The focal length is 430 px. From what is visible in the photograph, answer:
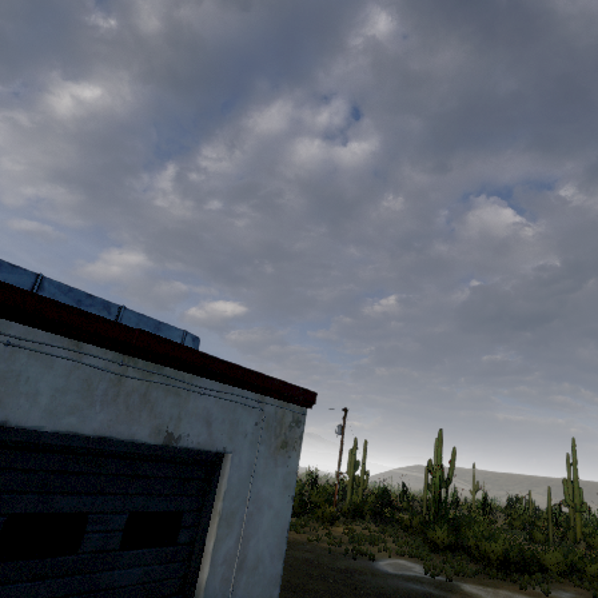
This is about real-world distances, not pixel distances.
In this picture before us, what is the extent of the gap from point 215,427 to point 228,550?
148cm

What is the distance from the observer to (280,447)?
606cm

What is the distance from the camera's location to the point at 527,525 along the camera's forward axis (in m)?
62.0

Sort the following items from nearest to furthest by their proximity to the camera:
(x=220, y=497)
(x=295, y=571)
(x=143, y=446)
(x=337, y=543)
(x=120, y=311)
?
1. (x=143, y=446)
2. (x=220, y=497)
3. (x=120, y=311)
4. (x=295, y=571)
5. (x=337, y=543)

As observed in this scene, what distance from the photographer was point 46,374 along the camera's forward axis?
388 cm

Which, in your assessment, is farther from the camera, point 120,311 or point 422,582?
point 422,582

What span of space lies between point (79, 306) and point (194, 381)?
1.68m

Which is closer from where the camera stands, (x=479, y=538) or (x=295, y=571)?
(x=295, y=571)

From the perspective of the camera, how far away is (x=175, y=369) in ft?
15.8

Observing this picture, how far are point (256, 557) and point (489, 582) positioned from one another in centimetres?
1787

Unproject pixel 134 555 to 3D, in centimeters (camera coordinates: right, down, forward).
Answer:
(-163, 260, 447)

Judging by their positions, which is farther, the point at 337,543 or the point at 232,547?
the point at 337,543

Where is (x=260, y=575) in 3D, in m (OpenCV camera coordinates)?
(-0.46, 3.58, 5.53)

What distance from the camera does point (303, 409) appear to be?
21.4ft

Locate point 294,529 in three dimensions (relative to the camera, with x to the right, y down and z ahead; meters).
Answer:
(-0.13, 13.64, 25.15)

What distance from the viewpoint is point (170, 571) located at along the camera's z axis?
15.6 feet

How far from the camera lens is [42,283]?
5.11m

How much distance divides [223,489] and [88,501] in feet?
4.97

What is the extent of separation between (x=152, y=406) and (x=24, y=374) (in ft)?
4.03

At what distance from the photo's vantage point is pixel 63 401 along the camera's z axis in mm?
3960

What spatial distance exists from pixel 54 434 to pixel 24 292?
126 centimetres

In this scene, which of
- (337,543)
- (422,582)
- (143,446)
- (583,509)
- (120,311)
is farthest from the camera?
(583,509)

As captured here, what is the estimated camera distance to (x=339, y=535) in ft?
84.9
